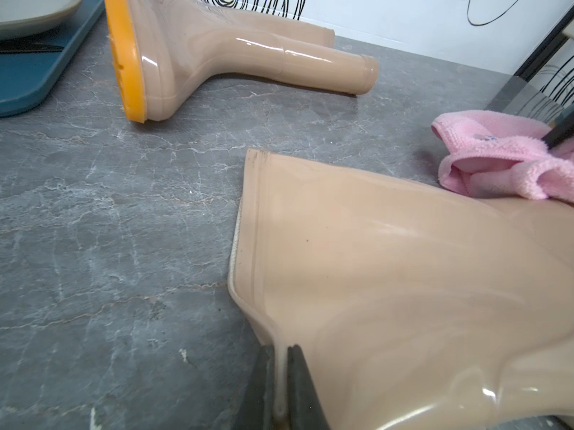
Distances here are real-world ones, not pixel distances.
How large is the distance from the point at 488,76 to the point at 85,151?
769 millimetres

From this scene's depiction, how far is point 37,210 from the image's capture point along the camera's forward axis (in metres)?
0.142

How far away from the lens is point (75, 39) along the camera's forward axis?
23.2 cm

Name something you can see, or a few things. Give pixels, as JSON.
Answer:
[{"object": "beige rubber boot", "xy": [423, 279]}]

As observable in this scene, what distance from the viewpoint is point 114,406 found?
0.330 feet

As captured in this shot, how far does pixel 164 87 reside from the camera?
0.164m

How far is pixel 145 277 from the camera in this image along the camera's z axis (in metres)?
0.134

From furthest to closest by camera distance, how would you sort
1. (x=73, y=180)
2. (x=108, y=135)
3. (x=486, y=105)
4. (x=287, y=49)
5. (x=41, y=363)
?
(x=486, y=105) → (x=287, y=49) → (x=108, y=135) → (x=73, y=180) → (x=41, y=363)

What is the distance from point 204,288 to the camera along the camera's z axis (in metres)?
0.138

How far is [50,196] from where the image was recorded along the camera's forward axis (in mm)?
149

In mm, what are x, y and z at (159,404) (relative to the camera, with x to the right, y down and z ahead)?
(-57, 78, 104)

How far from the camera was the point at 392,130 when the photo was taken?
11.94 inches

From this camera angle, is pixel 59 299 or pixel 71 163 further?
pixel 71 163

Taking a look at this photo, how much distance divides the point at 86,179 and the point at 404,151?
299 mm

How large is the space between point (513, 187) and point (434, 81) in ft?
1.084

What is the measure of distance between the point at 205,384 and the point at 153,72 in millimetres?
176

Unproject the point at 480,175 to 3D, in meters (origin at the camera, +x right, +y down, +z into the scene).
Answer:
(0.183, -0.035, 0.233)

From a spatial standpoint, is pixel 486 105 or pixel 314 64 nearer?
pixel 314 64
